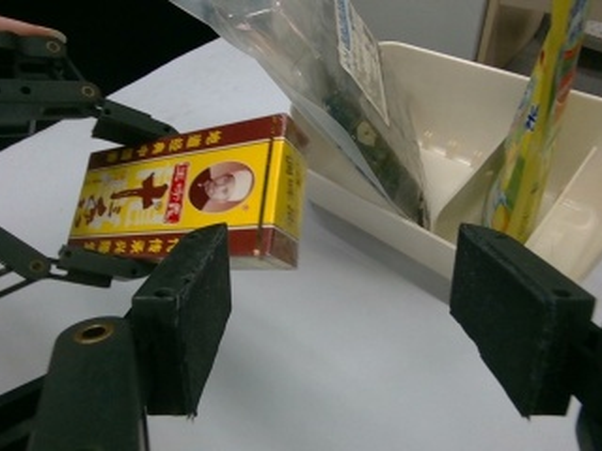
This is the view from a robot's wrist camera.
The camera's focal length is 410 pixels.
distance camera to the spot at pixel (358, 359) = 0.27 m
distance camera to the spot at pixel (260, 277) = 0.32 m
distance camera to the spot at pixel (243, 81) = 0.52 m
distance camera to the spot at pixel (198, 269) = 0.07 m
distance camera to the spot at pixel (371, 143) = 0.25 m
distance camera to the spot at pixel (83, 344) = 0.06 m
